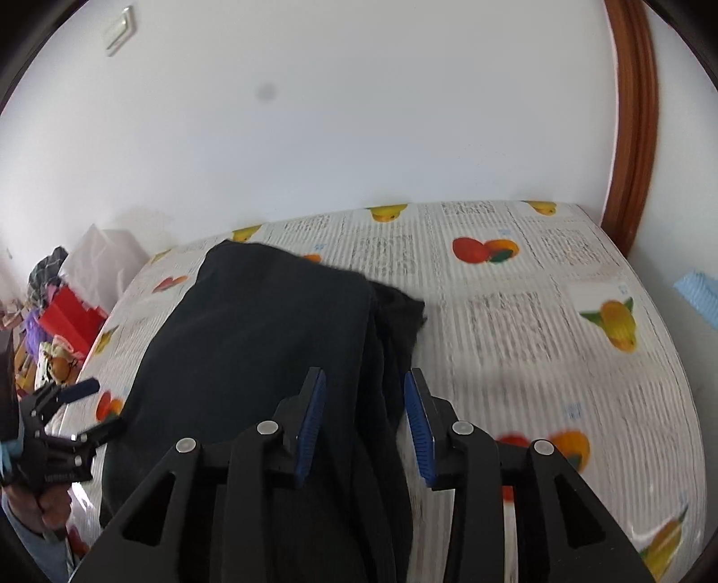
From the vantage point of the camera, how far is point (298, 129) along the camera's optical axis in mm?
332

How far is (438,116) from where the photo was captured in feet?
0.993

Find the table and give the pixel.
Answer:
[515, 314]

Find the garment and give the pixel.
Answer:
(260, 340)

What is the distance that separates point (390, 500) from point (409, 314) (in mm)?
156

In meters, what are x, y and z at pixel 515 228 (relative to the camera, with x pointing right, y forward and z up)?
(0.199, 0.319, 0.101)

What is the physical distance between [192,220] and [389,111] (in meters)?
0.407

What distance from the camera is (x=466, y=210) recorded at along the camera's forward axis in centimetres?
36.5

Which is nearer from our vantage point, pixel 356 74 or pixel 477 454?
pixel 477 454

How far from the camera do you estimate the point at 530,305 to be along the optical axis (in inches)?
9.28

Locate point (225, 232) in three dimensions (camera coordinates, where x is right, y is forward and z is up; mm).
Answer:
(-264, 464, 138)

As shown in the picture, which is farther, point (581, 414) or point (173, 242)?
point (173, 242)

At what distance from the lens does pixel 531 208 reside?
344mm

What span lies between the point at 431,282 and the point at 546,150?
29.4cm

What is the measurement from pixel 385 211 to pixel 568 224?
27.7 centimetres

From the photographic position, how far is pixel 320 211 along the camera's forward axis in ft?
1.404

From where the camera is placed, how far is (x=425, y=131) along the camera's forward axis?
322 mm

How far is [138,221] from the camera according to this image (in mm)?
447

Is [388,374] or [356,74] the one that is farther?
[356,74]
